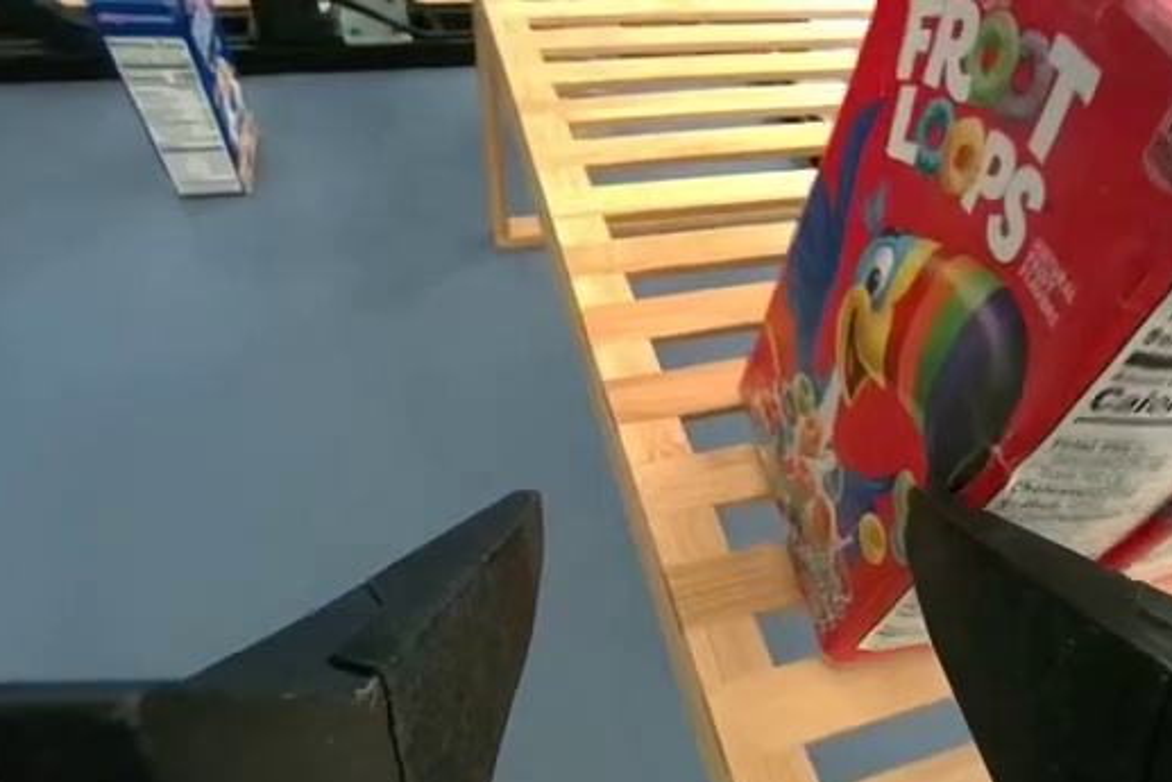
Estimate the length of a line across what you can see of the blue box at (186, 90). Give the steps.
Actual size ≈ 5.8 cm
Edges: (137, 107), (234, 74)
Size in the image = √((234 - 137)² + (107 - 74)²) = 102 px
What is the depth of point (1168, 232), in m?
0.073
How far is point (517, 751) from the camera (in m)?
0.282
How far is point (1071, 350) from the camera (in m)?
0.083
